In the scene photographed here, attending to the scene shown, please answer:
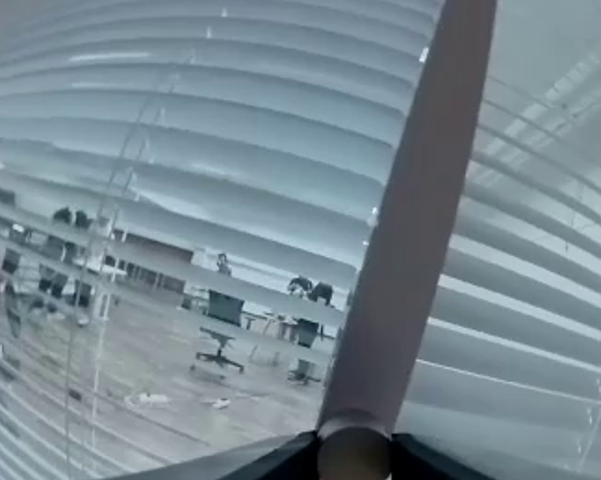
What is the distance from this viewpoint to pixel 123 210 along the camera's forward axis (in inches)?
6.59

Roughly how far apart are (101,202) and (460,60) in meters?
0.22

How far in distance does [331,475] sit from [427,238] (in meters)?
0.10

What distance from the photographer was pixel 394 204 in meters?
0.11

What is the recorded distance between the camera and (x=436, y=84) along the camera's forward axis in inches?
4.83

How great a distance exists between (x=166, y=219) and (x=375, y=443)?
0.510ft

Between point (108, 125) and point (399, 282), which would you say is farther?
point (108, 125)

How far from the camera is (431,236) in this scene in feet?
0.35

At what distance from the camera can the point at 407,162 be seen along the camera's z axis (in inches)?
4.58

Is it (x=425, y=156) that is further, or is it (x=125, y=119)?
(x=125, y=119)

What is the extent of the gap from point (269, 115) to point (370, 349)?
0.443 ft

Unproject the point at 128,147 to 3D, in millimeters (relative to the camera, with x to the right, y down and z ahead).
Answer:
(-112, -63, 174)

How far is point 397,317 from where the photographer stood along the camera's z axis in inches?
4.04

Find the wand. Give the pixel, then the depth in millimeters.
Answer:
[410, 189], 113 millimeters

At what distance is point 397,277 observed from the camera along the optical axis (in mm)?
106

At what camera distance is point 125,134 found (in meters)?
0.18

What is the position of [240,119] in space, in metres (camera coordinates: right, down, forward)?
(-0.036, -0.070, 0.162)

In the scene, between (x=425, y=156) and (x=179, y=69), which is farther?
(x=179, y=69)
